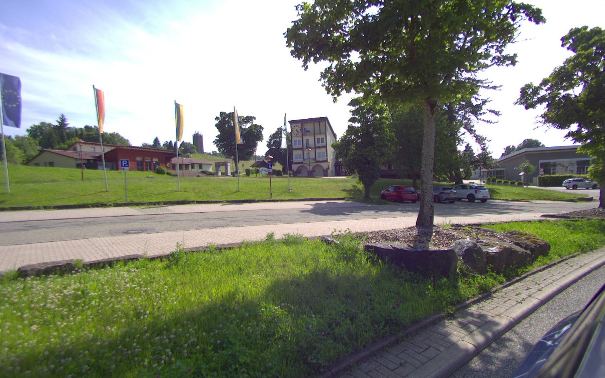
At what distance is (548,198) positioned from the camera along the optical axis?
1267 inches

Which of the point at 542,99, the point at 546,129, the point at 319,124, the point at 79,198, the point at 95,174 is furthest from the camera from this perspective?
the point at 319,124

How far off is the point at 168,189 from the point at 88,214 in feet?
30.4

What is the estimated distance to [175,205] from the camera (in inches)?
835

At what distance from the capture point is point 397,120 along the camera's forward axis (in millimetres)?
30889

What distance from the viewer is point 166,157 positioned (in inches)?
2918

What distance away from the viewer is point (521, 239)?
258 inches

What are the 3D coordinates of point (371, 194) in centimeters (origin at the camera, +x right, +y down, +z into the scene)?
(643, 73, 2748)

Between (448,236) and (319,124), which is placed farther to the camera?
(319,124)

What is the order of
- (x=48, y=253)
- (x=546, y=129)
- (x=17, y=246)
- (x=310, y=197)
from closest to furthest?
(x=48, y=253) < (x=17, y=246) < (x=546, y=129) < (x=310, y=197)

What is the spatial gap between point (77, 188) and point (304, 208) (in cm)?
1604

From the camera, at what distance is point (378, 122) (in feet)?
85.9

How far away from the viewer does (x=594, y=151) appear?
1594 cm

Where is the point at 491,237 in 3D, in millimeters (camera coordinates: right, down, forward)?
(3615, 945, 5860)

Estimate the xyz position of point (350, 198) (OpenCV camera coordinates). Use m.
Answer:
(4.65, 1.16, 28.15)

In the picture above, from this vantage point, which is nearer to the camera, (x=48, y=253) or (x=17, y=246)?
(x=48, y=253)

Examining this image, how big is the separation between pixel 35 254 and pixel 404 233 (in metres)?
7.69

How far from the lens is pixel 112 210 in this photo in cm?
1760

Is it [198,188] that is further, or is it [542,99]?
[198,188]

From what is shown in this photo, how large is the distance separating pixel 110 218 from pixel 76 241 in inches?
236

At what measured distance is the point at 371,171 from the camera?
88.1 ft

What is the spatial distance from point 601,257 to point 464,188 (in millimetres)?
24468

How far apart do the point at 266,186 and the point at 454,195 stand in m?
16.7
